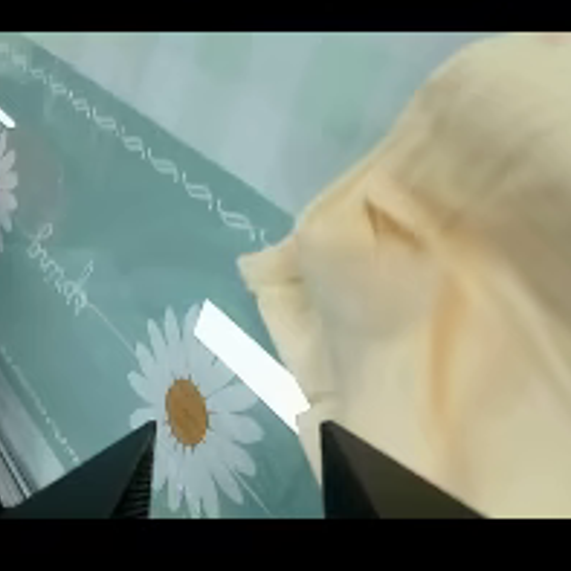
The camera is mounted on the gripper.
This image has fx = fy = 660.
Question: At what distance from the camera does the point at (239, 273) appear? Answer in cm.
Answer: 34.5

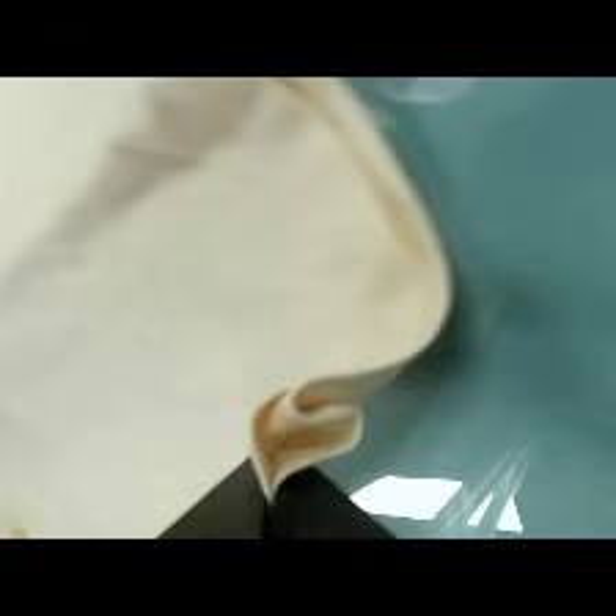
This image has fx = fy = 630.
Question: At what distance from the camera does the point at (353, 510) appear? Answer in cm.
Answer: 14.5

